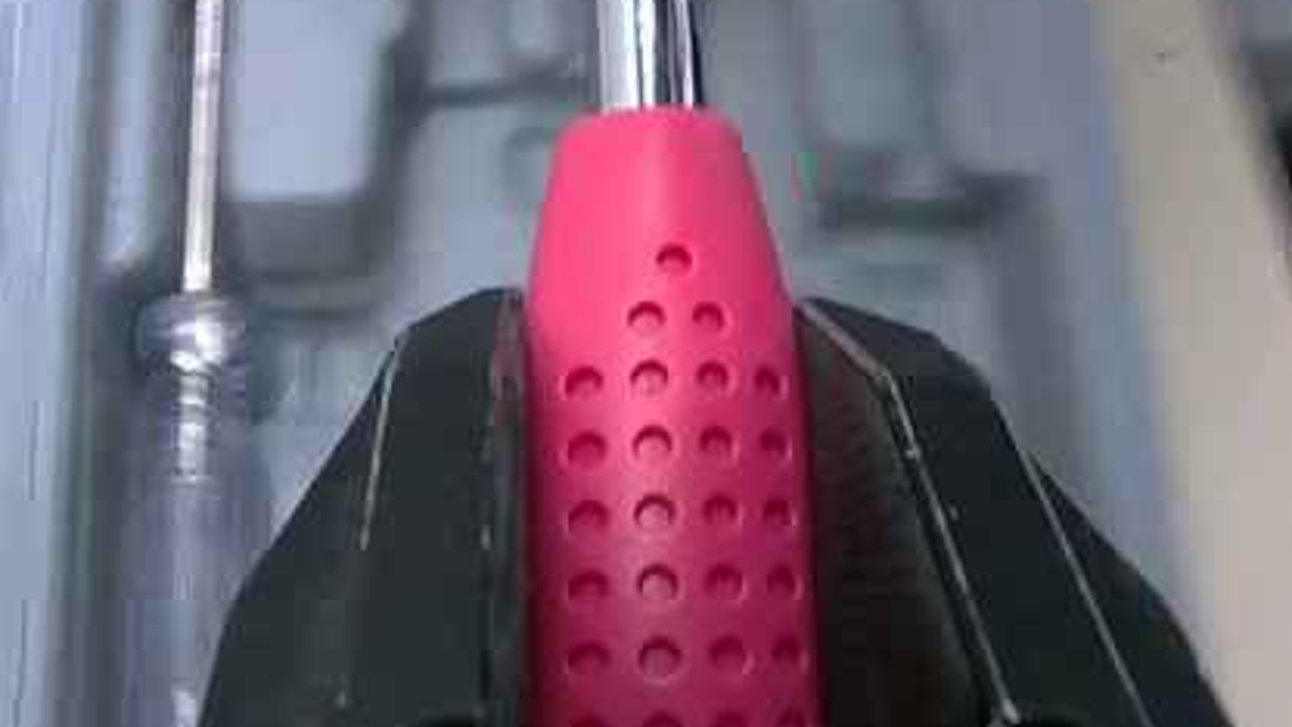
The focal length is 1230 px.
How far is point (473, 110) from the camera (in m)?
0.143
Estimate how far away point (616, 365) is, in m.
0.086
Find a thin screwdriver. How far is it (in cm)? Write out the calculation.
Pixel: (197, 520)
Edge pixels: (143, 384), (252, 391)
Span in the image = √((252 − 143)² + (391 − 384)²) = 109 px
True span ≈ 1.2 cm
Depth = focal length × true span ÷ span in the image = 1230 × 1.2 ÷ 109 = 13.5 cm
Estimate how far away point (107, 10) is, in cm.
13.0
